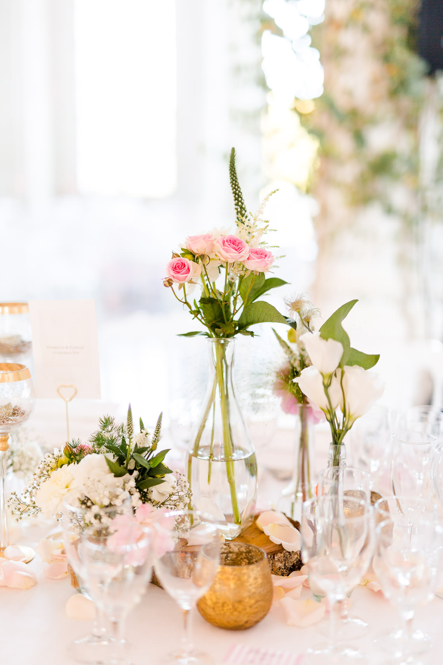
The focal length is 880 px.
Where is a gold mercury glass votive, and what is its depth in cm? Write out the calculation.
Location: (238, 588)
Edge pixels: (225, 628), (253, 545)
Size in the image = √((253 − 225)² + (628 − 545)²) = 88 px
Actual size ≈ 8.7 cm
Distance from the camera = focal length × actual size ÷ size in the image = 880 × 8.7 ÷ 88 = 87.0 cm
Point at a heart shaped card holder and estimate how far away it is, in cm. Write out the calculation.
Location: (67, 401)
Edge pixels: (66, 385), (68, 442)
Size in the image = √((68 − 66)² + (442 − 385)²) = 57 px
Actual size ≈ 7.2 cm
Distance from the camera = focal length × actual size ÷ size in the image = 880 × 7.2 ÷ 57 = 111.2 cm
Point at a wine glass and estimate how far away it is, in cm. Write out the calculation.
Location: (343, 491)
Edge pixels: (343, 465), (349, 639)
Size in the image = √((349 − 343)² + (639 − 465)²) = 174 px
Actual size ≈ 18.4 cm
Distance from the camera = focal length × actual size ÷ size in the image = 880 × 18.4 ÷ 174 = 93.1 cm
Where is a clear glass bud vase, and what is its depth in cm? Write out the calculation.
Location: (222, 450)
Edge pixels: (218, 340), (228, 538)
Size in the image = √((228 − 218)² + (538 − 340)²) = 198 px
Actual size ≈ 22.9 cm
Distance from the camera = focal length × actual size ÷ size in the image = 880 × 22.9 ÷ 198 = 101.8 cm
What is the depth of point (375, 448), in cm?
115.0
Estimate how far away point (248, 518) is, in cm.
103.0
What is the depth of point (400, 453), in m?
1.009
